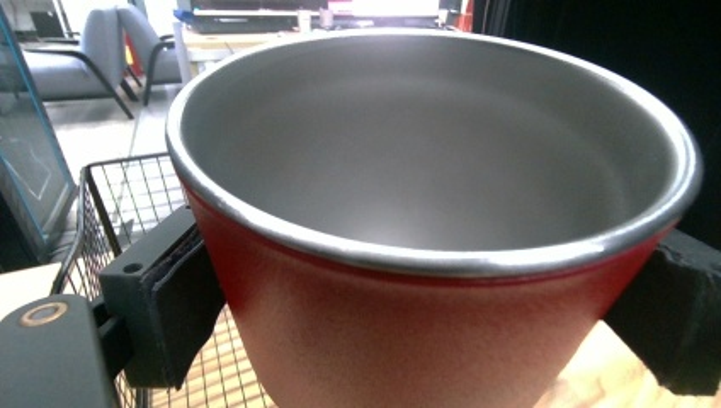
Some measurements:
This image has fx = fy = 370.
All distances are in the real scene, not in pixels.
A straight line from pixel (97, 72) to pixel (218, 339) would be 302.4 cm long.
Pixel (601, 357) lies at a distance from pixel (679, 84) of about 84.7 cm.
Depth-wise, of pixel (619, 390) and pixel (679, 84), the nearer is pixel (619, 390).
